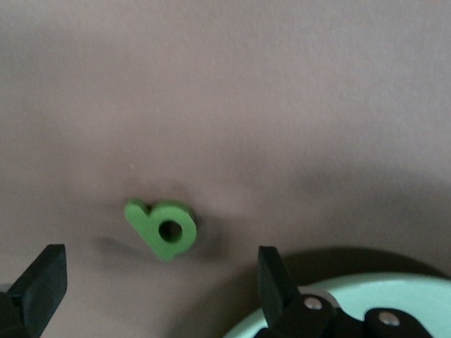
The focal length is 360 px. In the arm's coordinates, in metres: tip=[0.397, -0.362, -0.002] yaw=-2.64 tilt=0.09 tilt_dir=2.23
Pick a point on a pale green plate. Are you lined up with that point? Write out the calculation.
Pale green plate: pixel (443, 304)
Spot straight below the gripper: (162, 259)
Offset right in the image ≈ 0.130 m
Offset up in the image ≈ -0.017 m
Image right, in the arm's axes = (cos(yaw), sin(yaw)) = (cos(-2.64), sin(-2.64)) = (-0.877, -0.481)
Image up, in the arm's axes = (-sin(yaw), cos(yaw)) = (0.481, -0.877)
Move = offset right × image right + offset up × image up = 0.130 × (-0.877, -0.481) + (-0.017) × (0.481, -0.877) = (-0.122, -0.048) m
Goal = tip + move = (0.397, -0.362) + (-0.122, -0.048) = (0.275, -0.410) m
Distance to move = √((-0.122)² + (-0.048)²) = 0.131 m
Lined up (within 0.02 m)? 0.131 ≥ 0.02, so no
